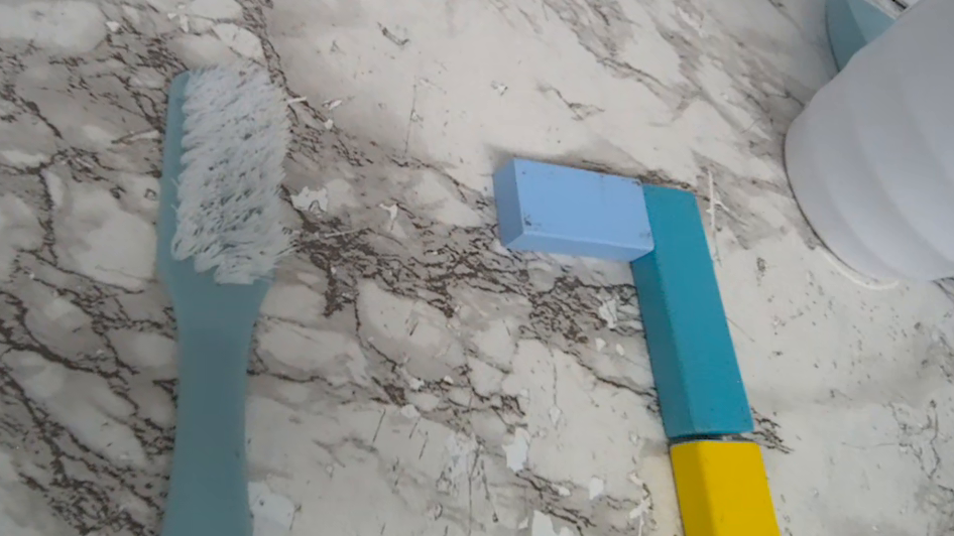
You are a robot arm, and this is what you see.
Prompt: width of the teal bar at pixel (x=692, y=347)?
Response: Approx. 3.2 cm

